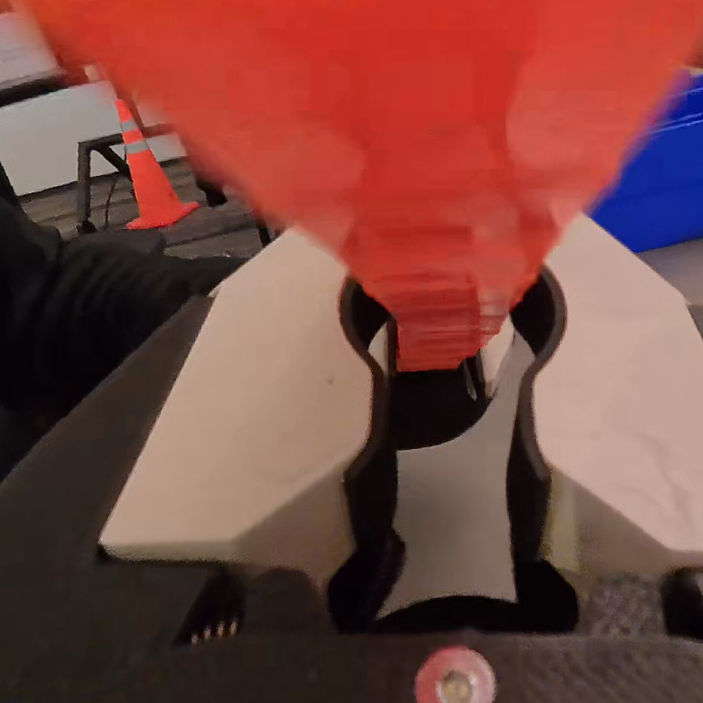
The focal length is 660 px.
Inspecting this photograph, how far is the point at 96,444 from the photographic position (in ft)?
0.266

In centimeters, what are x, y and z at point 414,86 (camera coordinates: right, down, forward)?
(0.4, -1.7, 3.9)

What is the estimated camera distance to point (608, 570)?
0.070 meters

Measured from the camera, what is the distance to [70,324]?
1.539 feet

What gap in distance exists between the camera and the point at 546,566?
28.8 cm

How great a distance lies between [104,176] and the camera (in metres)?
4.973

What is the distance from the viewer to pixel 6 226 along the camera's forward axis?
0.452m

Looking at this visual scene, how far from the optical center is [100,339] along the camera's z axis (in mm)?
465

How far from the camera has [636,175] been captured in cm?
46.3

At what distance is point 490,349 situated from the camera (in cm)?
17.3

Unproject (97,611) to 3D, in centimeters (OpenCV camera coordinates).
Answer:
(-2.1, 2.1, 6.7)
